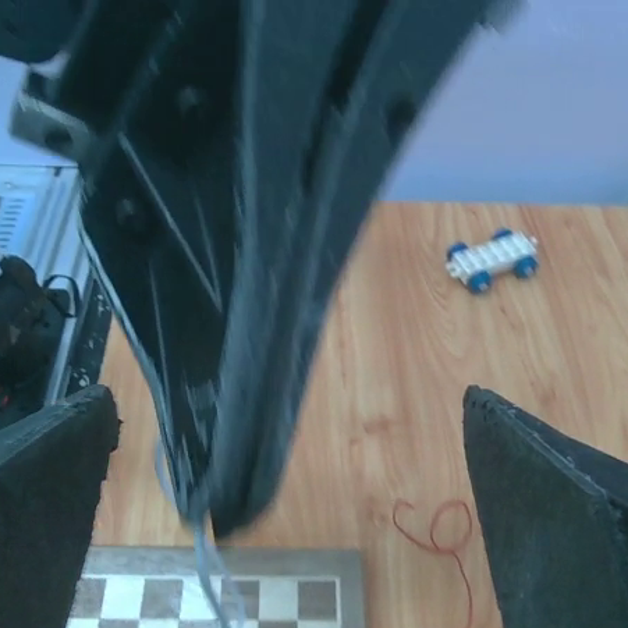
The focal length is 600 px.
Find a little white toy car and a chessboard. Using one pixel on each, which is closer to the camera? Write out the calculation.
Little white toy car: at (501, 256), depth ~ 69.4 cm
Chessboard: at (141, 625), depth ~ 45.8 cm
Depths: 45.8 < 69.4
Answer: chessboard
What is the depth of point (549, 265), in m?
0.726
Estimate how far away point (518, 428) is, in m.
0.110
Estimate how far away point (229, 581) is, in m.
0.479
